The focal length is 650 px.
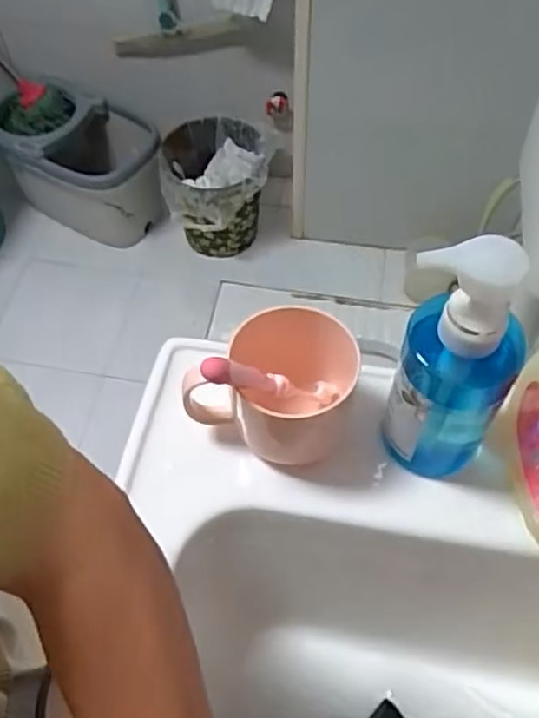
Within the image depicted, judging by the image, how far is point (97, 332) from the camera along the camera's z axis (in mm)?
2026

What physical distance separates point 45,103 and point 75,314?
60.6cm

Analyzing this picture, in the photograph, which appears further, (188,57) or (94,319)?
(94,319)

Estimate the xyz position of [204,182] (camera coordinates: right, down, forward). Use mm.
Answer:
(-168, -455, 1685)

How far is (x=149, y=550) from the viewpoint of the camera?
0.998 feet

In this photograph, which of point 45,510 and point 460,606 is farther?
point 460,606

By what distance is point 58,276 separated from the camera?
195.3 centimetres

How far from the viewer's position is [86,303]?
200.0cm

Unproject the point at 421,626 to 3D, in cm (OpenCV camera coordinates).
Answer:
(11.7, 20.5, 49.8)

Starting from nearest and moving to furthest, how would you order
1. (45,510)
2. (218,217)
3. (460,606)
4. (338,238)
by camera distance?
(45,510)
(460,606)
(218,217)
(338,238)

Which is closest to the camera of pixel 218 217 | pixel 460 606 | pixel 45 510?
pixel 45 510

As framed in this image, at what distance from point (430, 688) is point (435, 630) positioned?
5.0 centimetres

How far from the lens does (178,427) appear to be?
509 millimetres

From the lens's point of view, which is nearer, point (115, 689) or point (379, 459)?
point (115, 689)

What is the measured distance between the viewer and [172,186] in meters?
1.606

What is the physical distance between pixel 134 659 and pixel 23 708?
0.711 ft

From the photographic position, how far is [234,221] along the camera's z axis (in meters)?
1.668

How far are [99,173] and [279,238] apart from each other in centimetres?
51.2

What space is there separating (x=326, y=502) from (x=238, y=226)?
131.9 centimetres

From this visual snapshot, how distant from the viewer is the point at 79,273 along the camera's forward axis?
1962mm

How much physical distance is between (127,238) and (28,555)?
168.2cm

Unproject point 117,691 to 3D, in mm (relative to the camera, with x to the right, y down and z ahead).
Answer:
(-65, 143, 279)

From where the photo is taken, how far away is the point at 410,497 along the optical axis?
18.08 inches
